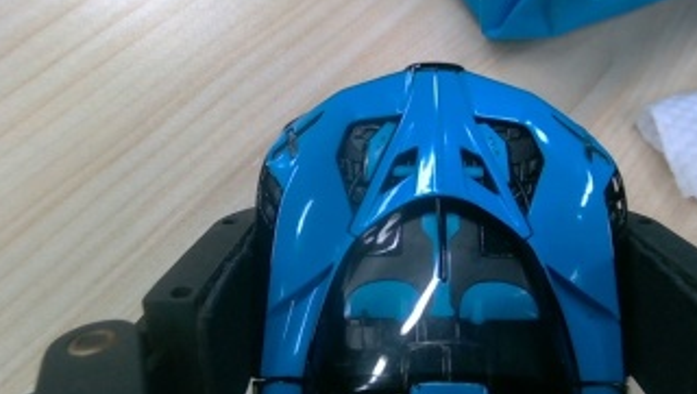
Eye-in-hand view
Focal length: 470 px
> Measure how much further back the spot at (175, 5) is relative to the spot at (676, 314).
9.0 centimetres.
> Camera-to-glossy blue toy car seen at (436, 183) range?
7.4 centimetres.
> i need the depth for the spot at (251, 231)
8.6 centimetres.
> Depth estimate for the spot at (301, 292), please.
7.5 centimetres.
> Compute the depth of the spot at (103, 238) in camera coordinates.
12.7 centimetres.
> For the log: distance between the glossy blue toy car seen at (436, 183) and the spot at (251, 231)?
3.4 centimetres.
